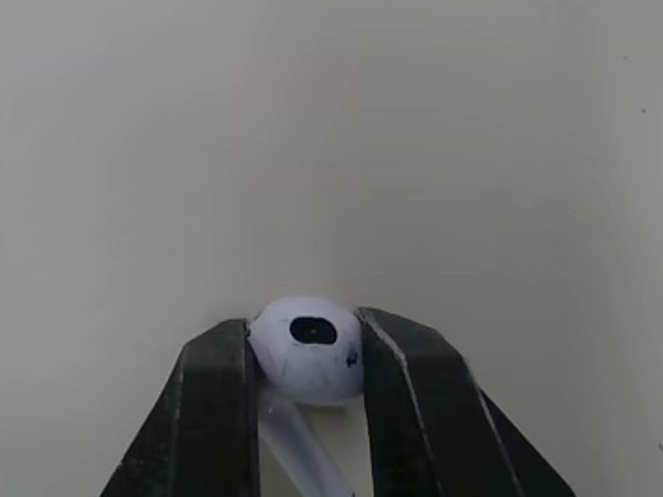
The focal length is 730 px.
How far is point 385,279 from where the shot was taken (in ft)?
0.357

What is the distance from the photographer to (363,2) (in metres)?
0.111

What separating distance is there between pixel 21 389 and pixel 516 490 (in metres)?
0.067

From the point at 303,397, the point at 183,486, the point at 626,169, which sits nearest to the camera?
the point at 183,486

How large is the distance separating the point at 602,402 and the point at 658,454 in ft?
0.037

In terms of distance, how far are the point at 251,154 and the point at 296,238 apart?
14 millimetres

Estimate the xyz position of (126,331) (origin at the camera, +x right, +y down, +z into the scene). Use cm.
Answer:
(-2.9, 1.2, 10.1)

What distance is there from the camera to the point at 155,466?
0.067m

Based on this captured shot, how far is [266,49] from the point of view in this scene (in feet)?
0.352

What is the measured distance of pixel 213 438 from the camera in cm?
6.8

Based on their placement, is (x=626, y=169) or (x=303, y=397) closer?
(x=303, y=397)

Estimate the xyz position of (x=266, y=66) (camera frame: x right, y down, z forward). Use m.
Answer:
(-0.010, -0.027, 0.107)

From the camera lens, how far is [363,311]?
9.9 centimetres

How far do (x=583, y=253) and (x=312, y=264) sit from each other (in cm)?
4.1

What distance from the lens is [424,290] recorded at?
11.0 centimetres

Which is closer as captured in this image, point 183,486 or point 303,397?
point 183,486

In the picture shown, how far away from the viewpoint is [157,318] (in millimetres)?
102

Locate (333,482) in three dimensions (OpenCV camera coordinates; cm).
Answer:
(0.0, 3.1, 9.7)

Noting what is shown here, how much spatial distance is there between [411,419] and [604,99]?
6.8 cm

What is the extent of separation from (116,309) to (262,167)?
29 millimetres

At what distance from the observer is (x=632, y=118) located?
0.118 metres

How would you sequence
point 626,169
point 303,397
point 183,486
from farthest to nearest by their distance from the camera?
point 626,169 → point 303,397 → point 183,486
